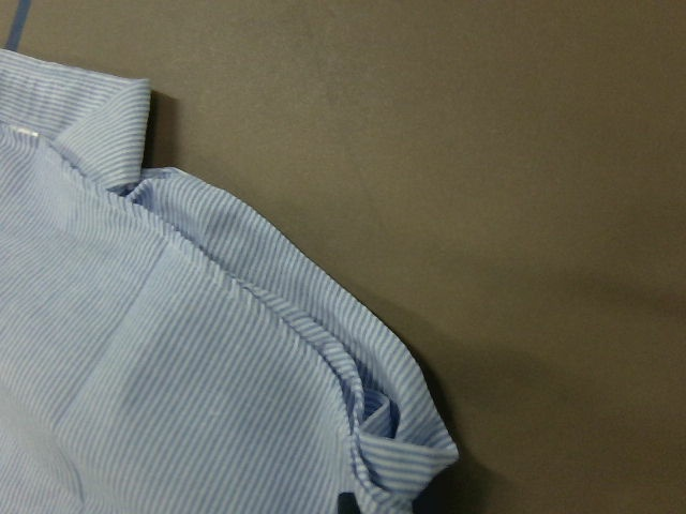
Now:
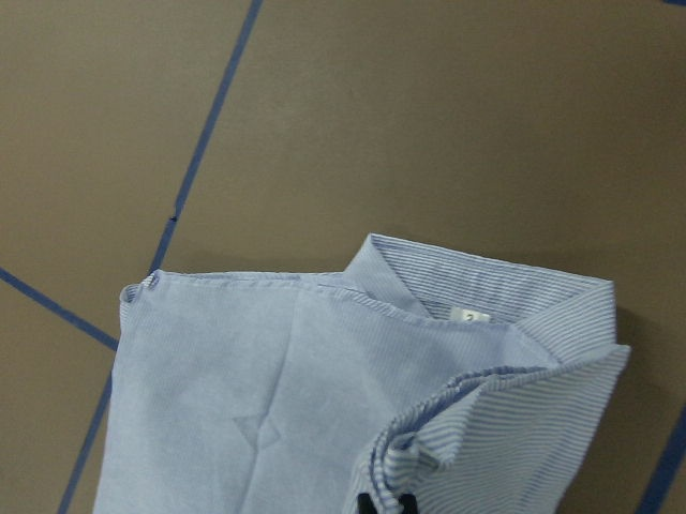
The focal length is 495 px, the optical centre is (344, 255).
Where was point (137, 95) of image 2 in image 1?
out of view
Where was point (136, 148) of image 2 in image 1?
out of view
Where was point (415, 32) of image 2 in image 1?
out of view
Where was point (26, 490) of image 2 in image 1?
out of view
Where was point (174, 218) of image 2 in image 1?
out of view
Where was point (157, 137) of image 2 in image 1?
out of view
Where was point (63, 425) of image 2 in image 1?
out of view
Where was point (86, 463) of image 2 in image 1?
out of view
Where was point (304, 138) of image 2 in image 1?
out of view
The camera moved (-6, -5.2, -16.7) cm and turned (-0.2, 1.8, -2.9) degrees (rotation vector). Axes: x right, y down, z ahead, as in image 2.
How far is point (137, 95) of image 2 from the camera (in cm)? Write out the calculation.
Same point in image 1: out of view, so can't triangulate
Estimated depth ≈ 45.9 cm
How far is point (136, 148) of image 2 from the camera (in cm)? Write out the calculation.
Same point in image 1: out of view, so can't triangulate
Estimated depth ≈ 45.3 cm
